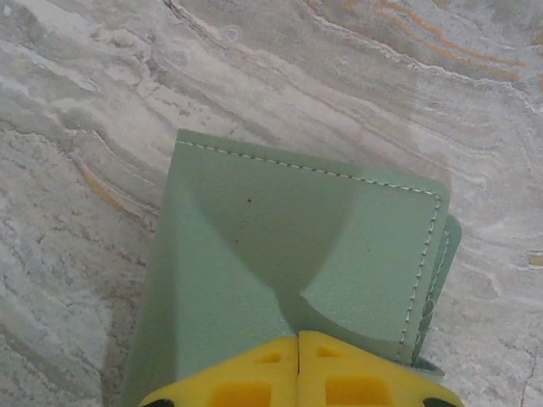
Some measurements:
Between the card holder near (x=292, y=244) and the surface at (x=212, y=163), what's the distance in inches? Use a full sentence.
The segment joining the card holder near (x=292, y=244) and the surface at (x=212, y=163) has a length of 1.1 inches.
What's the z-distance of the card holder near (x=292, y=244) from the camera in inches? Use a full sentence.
The range from the camera to the card holder near (x=292, y=244) is 3.9 inches.
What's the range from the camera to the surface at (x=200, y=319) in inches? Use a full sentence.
The distance between the lens and the surface at (x=200, y=319) is 4.1 inches.
